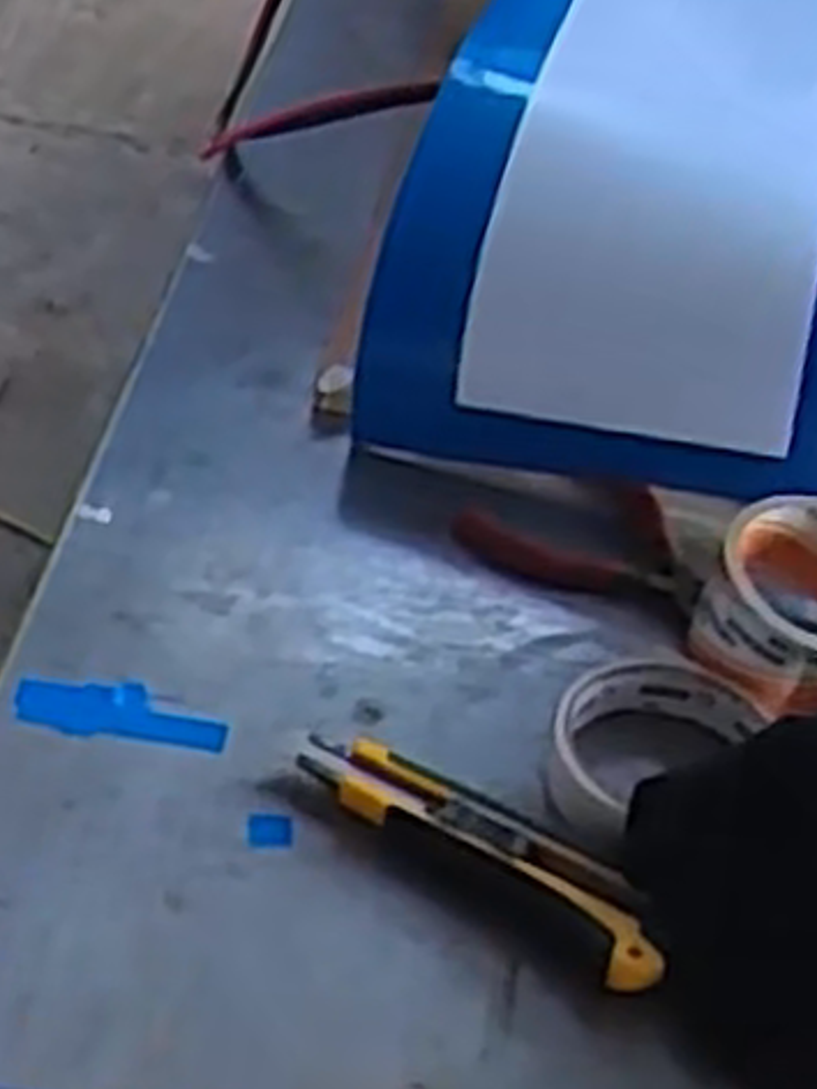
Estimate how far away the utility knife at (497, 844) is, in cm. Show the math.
Edge pixels: (310, 737), (663, 979)
Actual span across the view: about 15.2 cm
Span in the image = sqrt((663 - 310)^2 + (979 - 737)^2) = 428 px
Focal length: about 1790 px
Distance from the camera = focal length * actual span / span in the image = 1790 * 15.2 / 428 = 63.6 cm
